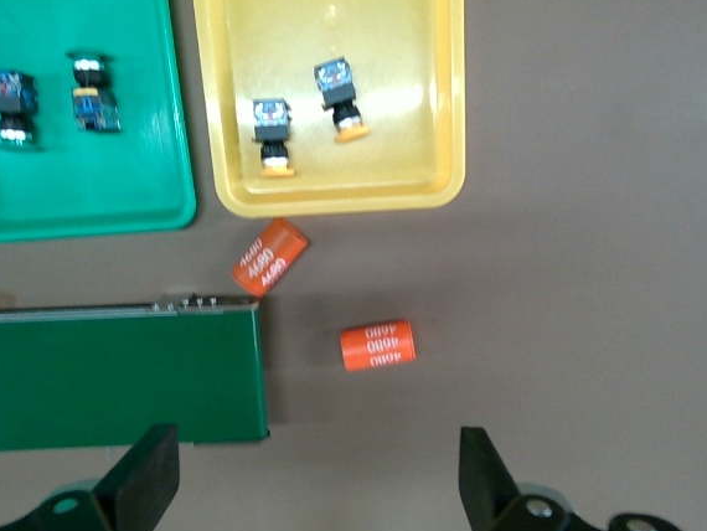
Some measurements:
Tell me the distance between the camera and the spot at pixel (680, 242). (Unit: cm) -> The distance from the camera to the spot at pixel (680, 242) comes out to 55.0 cm.
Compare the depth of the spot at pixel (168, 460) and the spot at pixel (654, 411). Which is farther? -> Comparing the spot at pixel (654, 411) and the spot at pixel (168, 460), the more distant object is the spot at pixel (654, 411).
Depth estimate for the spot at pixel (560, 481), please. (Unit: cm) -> The spot at pixel (560, 481) lies at roughly 61.5 cm from the camera.
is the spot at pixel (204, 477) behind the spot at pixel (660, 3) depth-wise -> yep
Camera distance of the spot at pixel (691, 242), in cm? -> The range from the camera to the spot at pixel (691, 242) is 55.1 cm.
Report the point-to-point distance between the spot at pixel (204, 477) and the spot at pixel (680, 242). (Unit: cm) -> The distance of the spot at pixel (204, 477) from the spot at pixel (680, 242) is about 64.5 cm.
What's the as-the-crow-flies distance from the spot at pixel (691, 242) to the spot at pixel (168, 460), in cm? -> The actual distance between the spot at pixel (691, 242) and the spot at pixel (168, 460) is close to 61.1 cm.
